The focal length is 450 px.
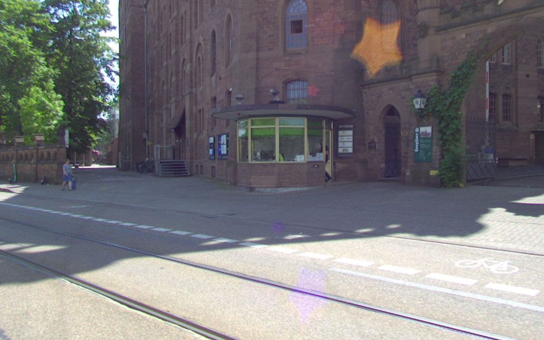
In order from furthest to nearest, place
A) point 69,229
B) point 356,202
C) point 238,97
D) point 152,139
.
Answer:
point 152,139, point 238,97, point 356,202, point 69,229

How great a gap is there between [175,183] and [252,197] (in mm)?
11543

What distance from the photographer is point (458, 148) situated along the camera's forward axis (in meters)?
15.2

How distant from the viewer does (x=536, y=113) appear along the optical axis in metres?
23.8

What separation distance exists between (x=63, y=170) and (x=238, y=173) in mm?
9321

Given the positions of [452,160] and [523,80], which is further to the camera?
[523,80]

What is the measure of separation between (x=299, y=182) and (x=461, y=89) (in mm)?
6557

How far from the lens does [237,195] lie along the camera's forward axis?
1712 centimetres

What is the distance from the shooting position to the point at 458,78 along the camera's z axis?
15.3 metres

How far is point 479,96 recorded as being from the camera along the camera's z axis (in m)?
14.6

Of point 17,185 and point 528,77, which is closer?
point 528,77

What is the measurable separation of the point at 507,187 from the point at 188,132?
22310 mm

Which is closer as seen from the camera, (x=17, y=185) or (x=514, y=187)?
(x=514, y=187)

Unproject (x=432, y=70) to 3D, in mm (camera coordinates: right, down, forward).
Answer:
(5782, -3483, 15843)

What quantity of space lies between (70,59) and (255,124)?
33.2 m

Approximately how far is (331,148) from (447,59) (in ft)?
18.8

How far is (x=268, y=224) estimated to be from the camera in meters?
10.7

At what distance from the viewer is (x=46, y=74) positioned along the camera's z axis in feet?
126

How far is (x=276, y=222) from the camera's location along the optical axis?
10832 mm

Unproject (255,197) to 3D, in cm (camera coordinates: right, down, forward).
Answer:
(-57, 96, 1625)

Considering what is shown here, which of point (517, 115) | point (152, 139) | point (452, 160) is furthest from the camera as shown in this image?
point (152, 139)

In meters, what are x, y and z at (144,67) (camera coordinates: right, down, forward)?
(-15.51, -12.13, 55.11)

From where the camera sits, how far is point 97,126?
4531cm
